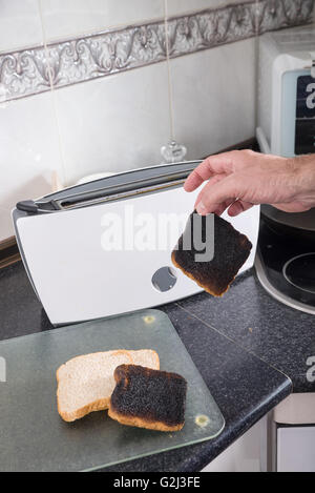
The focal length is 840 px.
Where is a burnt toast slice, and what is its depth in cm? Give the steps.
Position in the image: (221, 261)
Opposite edges: (188, 276), (240, 233)
Size in pixels = √((240 − 188)² + (276 − 233)²) = 67 px
Physical size ≈ 9.4 cm
Distance from the camera = focal length × physical size ÷ size in pixels = 840 × 9.4 ÷ 67 = 117.9 cm
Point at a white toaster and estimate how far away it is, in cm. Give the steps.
Position in the image: (101, 222)
Opposite edges: (25, 268), (258, 207)
Size in pixels = √((258 − 25)² + (268 − 207)²) = 241 px
Physical size ≈ 32.8 cm
Distance from the camera = focal length × physical size ÷ size in pixels = 840 × 32.8 ÷ 241 = 114.3 cm
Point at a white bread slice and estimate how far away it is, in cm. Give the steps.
Position in the image: (95, 379)
Opposite edges: (58, 403), (150, 349)
Size in pixels = √((150 − 58)² + (403 − 349)²) = 107 px
Physical size ≈ 13.6 cm
Distance from the camera = focal length × physical size ÷ size in pixels = 840 × 13.6 ÷ 107 = 106.8 cm
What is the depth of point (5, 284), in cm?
132.9
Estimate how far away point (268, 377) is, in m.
1.08
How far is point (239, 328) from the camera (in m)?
1.18
